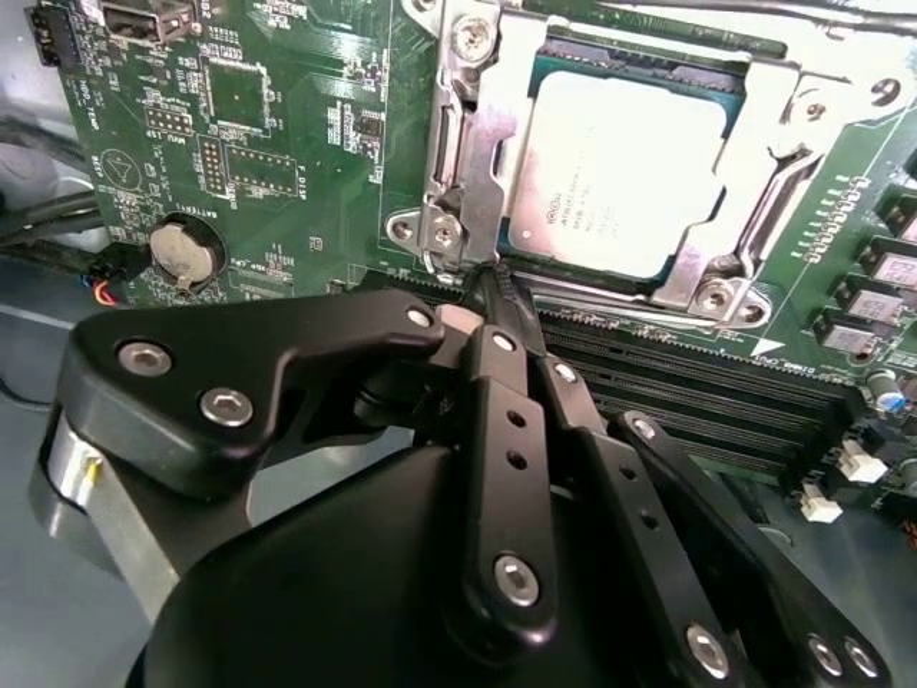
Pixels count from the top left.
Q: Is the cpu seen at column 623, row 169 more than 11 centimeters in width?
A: No.
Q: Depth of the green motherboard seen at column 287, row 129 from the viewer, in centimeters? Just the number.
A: 14.5
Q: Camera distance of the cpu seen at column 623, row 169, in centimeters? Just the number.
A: 12.5
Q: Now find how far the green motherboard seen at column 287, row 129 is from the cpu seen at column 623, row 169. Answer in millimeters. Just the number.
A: 84
